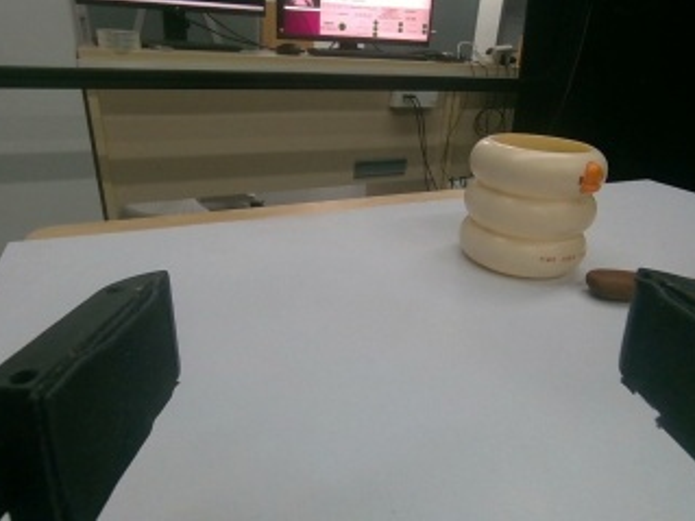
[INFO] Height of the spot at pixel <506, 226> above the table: 1.7 inches
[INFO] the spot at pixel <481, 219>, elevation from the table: 1.7 inches
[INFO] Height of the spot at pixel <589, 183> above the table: 3.2 inches
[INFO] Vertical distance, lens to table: 6.3 inches
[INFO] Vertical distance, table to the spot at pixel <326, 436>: 0.0 inches
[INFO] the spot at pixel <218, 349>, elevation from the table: 0.0 inches
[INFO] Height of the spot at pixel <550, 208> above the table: 2.4 inches
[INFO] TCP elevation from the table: 4.3 inches
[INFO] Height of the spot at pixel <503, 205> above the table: 2.3 inches
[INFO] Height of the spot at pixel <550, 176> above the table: 3.3 inches
